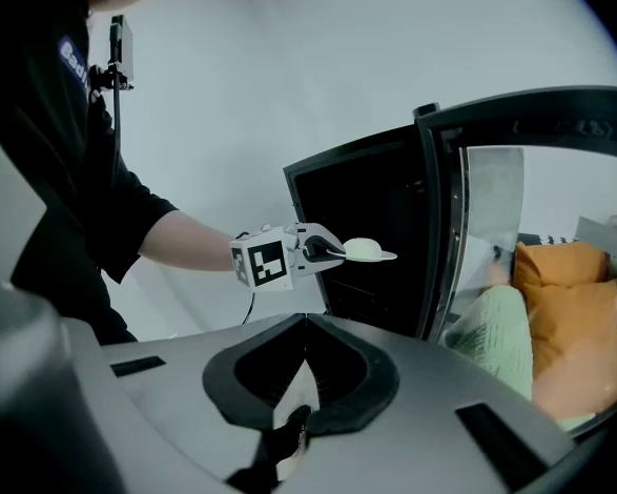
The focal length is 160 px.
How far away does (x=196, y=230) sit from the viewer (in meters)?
0.254

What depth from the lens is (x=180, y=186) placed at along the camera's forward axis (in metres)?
0.494

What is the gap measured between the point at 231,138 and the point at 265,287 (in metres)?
0.719

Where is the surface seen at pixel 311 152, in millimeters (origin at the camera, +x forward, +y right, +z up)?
(843, 20, 551)

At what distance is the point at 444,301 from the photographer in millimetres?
215

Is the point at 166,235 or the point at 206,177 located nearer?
the point at 166,235

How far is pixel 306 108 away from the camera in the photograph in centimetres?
74.7

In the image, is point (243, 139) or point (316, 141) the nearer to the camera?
point (243, 139)

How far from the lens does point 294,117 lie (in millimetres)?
738

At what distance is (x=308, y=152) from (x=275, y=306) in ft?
2.914

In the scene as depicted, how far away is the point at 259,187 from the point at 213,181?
8.18 inches

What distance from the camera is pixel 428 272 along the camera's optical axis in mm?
211

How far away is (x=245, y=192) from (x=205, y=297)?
498 mm

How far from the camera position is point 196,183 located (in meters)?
0.532

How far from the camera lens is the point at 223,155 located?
57.6cm

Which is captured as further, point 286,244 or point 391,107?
point 391,107

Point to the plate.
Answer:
(389,255)

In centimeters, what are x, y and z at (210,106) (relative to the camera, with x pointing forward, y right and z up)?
(48.7, -43.5, 62.0)
